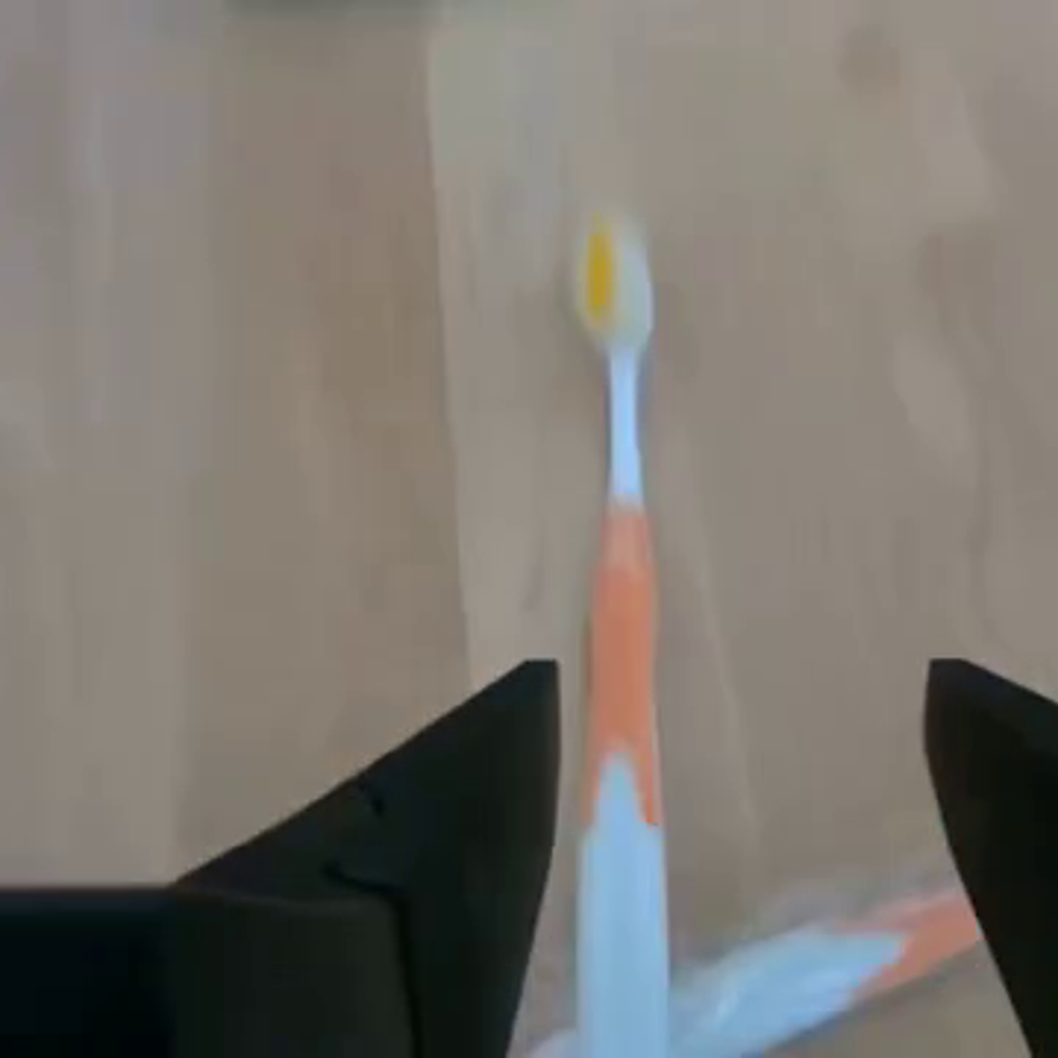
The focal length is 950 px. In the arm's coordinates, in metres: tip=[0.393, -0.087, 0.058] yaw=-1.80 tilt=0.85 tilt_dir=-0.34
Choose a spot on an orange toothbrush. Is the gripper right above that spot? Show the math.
Orange toothbrush: pixel (615, 636)
Going straight down, the gripper lands at: (669, 801)
Gap right in the image: about -0.011 m
Gap up in the image: about 0.028 m
Image right, in the arm's axes = (cos(yaw), sin(yaw)) = (cos(-1.80), sin(-1.80)) = (-0.227, -0.974)
Image up, in the arm's axes = (-sin(yaw), cos(yaw)) = (0.974, -0.227)
Move = gap right * image right + gap up * image up = -0.011 * (-0.227, -0.974) + 0.028 * (0.974, -0.227) = (0.030, 0.004) m
Target = tip + move = (0.393, -0.087) + (0.030, 0.004) = (0.423, -0.083) m
Length of the move = sqrt(0.030^2 + 0.004^2) = 0.030 m
Lined up (within 0.02 m)? 0.030 >= 0.02, so no
